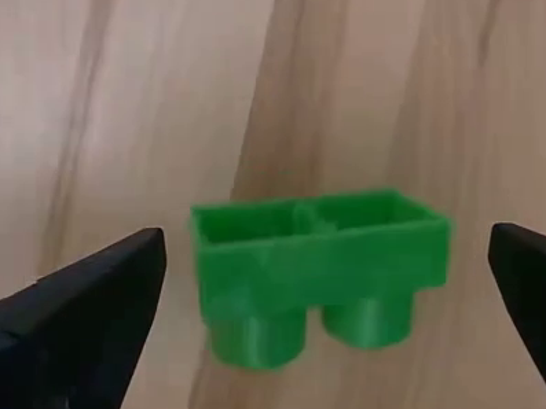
Can u tell how long the green block is
Report lengths in inches.
Answer:
2.4 inches
Would you say the green block is wider than 3.1 inches? Yes or no?
Answer:
no
Tell me how far into the scene the green block sits, measured from the camera. Report lengths in inches.
Answer:
4.1 inches
